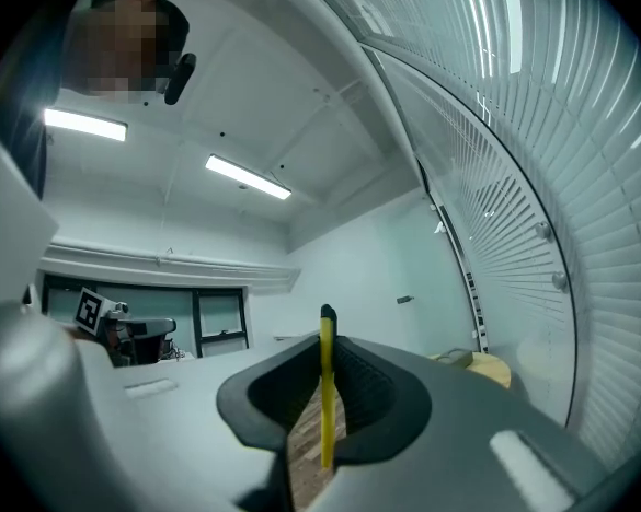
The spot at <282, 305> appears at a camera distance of 3.47 meters.
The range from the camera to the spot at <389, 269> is 2.24 meters.
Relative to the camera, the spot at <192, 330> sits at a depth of 2.29 meters.
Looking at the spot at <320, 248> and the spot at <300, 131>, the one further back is the spot at <320, 248>.
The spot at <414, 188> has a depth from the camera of 2.20 meters.
